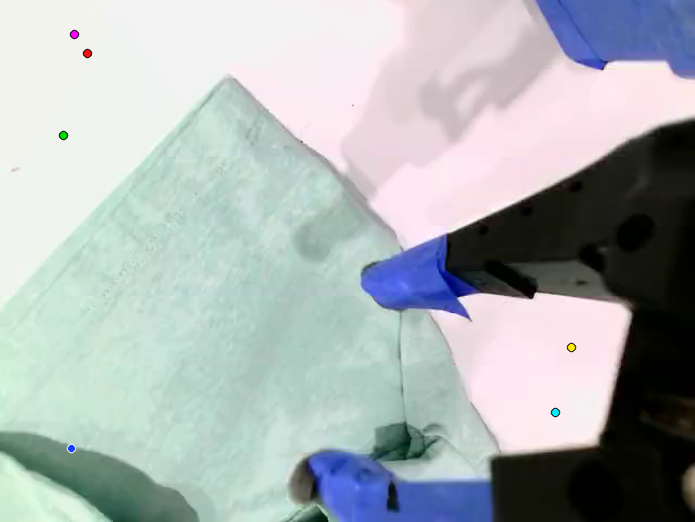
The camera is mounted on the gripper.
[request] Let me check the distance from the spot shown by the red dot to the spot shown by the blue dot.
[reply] 14.8 centimeters
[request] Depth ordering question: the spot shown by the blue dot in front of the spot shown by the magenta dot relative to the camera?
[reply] No.
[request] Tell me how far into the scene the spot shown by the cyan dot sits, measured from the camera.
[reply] Roughly 24.2 centimeters from the viewpoint.
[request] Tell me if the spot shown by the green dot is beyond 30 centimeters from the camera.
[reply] No.
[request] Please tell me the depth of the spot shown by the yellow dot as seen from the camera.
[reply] Depth: 22.9 centimeters.
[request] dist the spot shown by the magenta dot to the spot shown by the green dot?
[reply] I get 3.2 centimeters.
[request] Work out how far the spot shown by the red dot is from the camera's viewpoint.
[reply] Estimated at 14.2 centimeters.
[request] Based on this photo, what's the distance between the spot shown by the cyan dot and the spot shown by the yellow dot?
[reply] About 4.1 centimeters, straight-line.
